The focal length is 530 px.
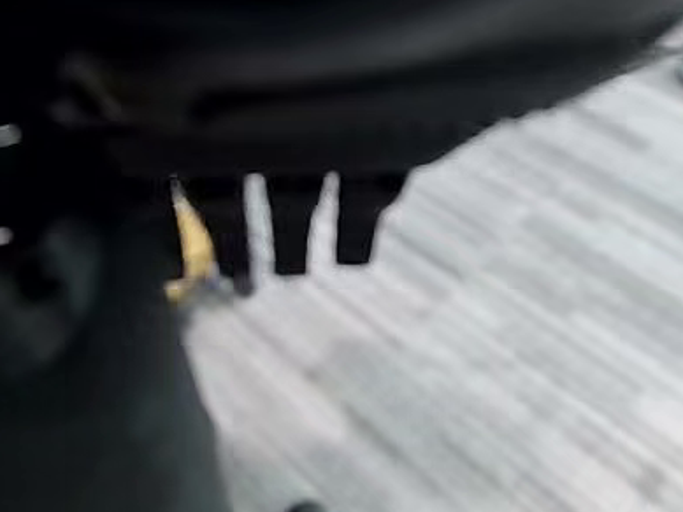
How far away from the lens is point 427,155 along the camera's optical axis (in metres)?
0.072

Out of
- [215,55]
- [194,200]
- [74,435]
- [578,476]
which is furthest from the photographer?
[578,476]

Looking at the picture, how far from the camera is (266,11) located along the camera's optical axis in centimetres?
4.8

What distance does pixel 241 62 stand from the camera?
0.167 feet

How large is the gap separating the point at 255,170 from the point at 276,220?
4.4 centimetres

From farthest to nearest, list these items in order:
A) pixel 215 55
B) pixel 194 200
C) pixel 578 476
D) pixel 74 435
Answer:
pixel 578 476 → pixel 194 200 → pixel 74 435 → pixel 215 55

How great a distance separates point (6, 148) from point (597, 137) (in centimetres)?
78.1

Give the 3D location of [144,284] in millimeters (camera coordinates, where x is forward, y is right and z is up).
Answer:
(76, -29, -4)

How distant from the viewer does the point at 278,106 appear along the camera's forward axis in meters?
0.057

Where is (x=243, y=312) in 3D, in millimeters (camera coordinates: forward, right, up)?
(647, -123, -71)

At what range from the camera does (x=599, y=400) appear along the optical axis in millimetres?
586

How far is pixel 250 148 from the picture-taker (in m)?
0.066

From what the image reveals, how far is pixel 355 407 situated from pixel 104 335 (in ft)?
1.787

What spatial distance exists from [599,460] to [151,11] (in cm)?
62.9

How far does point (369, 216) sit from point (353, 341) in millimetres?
518

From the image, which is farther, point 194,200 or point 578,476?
point 578,476

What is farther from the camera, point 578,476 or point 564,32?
point 578,476

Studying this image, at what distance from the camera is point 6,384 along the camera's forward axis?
0.206 ft

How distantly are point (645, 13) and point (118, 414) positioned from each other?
80 millimetres

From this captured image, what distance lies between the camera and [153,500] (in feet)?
0.272

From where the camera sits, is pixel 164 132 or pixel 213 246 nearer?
pixel 164 132

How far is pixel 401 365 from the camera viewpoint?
60.7cm

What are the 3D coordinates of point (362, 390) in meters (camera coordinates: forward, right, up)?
(0.596, 0.023, -0.152)
